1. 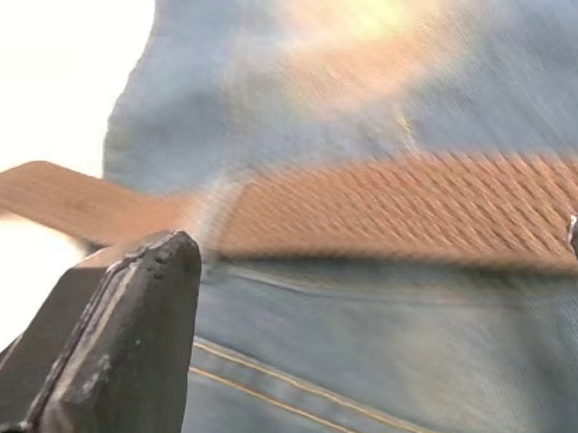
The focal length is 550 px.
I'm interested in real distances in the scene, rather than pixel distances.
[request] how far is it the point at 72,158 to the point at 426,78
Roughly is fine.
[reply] ~19 cm
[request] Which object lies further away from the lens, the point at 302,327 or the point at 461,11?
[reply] the point at 461,11
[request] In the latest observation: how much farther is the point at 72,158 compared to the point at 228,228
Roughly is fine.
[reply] ~11 cm
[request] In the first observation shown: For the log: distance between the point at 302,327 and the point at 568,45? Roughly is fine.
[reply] ~13 cm
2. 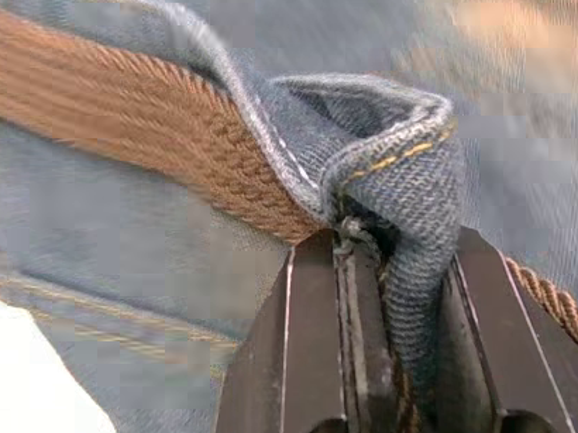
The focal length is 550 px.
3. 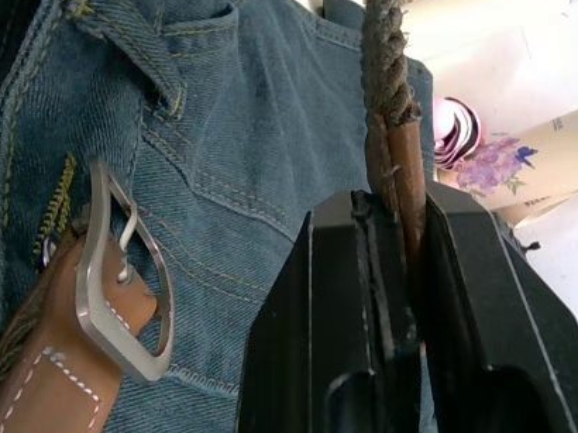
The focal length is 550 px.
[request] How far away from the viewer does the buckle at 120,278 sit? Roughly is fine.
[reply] ~13 cm
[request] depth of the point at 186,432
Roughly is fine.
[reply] ~15 cm
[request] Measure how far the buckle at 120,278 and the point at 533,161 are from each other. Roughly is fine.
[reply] ~52 cm
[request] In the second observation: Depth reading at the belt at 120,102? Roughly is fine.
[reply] ~13 cm
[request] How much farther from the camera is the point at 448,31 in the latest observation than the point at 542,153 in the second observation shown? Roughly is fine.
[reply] 41 cm
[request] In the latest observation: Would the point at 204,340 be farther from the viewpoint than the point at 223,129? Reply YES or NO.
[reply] NO
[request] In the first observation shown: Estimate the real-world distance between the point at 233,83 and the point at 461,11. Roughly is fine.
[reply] ~11 cm
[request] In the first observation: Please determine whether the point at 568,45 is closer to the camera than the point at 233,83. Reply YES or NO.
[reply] YES
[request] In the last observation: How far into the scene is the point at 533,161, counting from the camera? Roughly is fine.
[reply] ~56 cm
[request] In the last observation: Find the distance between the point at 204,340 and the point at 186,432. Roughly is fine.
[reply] ~3 cm
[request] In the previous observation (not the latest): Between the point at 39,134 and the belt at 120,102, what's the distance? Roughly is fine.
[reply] ~3 cm
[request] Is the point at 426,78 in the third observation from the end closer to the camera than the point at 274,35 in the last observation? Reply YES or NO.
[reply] YES
